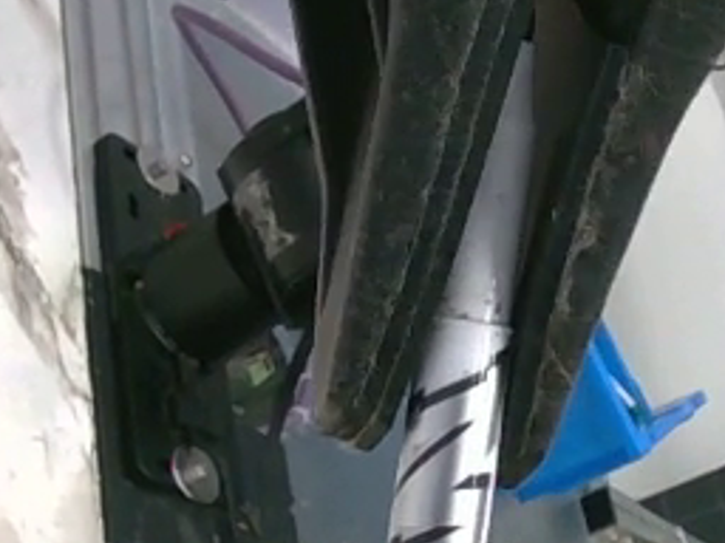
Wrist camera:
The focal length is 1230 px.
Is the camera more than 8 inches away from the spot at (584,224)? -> no
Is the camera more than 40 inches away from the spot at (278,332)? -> no
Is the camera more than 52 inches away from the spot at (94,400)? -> no
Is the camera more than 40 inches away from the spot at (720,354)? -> yes
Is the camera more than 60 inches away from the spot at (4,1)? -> no
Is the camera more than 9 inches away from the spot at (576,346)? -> no
